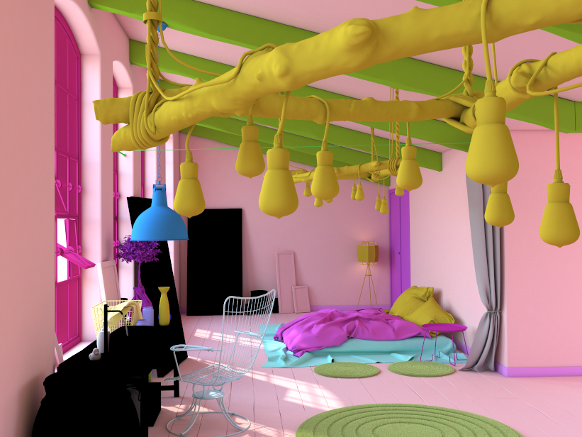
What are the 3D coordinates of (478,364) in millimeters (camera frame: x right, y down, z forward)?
(2290, 1777, 7783)

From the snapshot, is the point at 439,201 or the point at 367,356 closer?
the point at 367,356

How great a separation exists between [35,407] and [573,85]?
387 centimetres

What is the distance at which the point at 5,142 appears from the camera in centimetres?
364

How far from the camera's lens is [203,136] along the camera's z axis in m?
13.2

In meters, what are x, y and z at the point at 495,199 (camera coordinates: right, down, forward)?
(0.72, -0.07, 2.26)

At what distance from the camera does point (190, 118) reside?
1866mm

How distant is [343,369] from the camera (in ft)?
25.6

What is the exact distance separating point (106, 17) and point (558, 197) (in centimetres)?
570

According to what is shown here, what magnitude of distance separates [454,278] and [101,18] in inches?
241

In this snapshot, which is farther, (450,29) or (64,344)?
(64,344)

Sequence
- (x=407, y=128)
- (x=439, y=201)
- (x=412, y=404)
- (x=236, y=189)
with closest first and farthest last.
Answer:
(x=407, y=128)
(x=412, y=404)
(x=439, y=201)
(x=236, y=189)

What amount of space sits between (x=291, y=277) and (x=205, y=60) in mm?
6539

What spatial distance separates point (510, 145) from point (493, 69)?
185 inches

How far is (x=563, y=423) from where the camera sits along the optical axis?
580cm

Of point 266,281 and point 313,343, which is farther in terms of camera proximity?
point 266,281

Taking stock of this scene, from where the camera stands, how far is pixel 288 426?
225 inches

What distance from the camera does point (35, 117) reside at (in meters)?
4.18

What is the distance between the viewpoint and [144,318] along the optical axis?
6251 millimetres

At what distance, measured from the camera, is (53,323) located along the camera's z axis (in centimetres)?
455

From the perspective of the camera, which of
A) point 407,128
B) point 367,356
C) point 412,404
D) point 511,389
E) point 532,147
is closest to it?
point 407,128

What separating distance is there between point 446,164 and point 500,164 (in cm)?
872

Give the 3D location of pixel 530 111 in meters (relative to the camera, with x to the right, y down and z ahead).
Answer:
(2.21, -0.99, 5.87)
